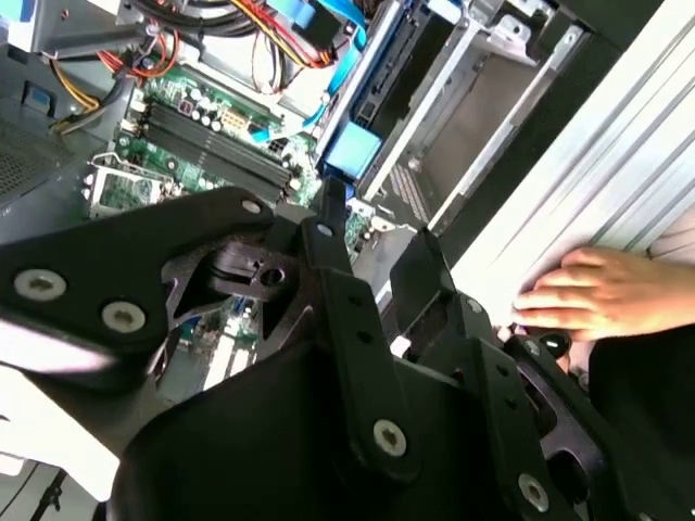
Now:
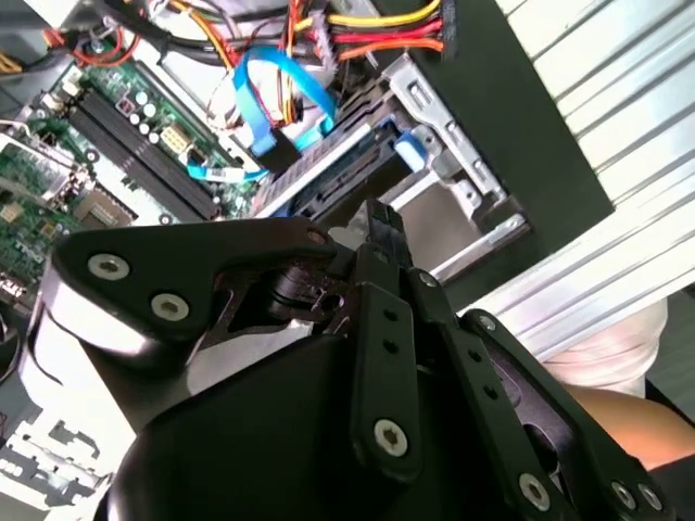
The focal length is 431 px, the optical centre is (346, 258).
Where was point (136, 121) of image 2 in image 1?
[197, 116]
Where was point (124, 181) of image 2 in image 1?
[204, 177]
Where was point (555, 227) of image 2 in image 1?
[618, 21]
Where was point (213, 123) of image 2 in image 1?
[261, 94]
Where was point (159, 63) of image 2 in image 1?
[200, 59]
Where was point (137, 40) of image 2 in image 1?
[177, 43]
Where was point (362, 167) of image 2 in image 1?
[403, 45]
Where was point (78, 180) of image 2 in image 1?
[168, 190]
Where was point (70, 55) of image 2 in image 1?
[130, 76]
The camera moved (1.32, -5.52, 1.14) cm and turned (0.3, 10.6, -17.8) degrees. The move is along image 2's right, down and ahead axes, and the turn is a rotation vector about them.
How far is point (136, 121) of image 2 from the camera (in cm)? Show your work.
Same point in image 1: (197, 116)
Lens distortion: small
Corrected for the turn = (197, 116) rotated by (-0.3, -10.6, 17.8) degrees = (159, 53)
Parallax in y = 53 - 121 = -68 px
Pixels from centre = 53 - 258 = -205 px
Depth = (focal length * move down - pixels from centre * move ahead) / parallax = (431 * (-5.52) - (-205) * 1.14) / (-68) = (-2379.12 - (-233.7)) / (-68) = -2145.42 / (-68) = 31.6 cm
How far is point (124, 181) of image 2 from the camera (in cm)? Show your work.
Same point in image 1: (204, 177)
Lens distortion: small
Corrected for the turn = (204, 177) rotated by (-0.3, -10.6, 17.8) degrees = (145, 118)
Parallax in y = 118 - 181 = -63 px
Pixels from centre = 118 - 258 = -140 px
Depth = (focal length * move down - pixels from centre * move ahead) / parallax = (431 * (-5.52) - (-140) * 1.14) / (-63) = (-2379.12 - (-159.6)) / (-63) = -2219.52 / (-63) = 35.2 cm
